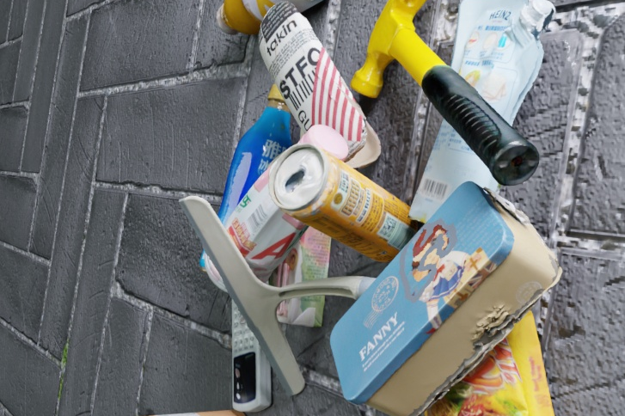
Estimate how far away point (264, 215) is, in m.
0.692
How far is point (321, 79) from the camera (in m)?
0.694
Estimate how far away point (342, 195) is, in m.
0.624
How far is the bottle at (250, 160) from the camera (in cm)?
85.9
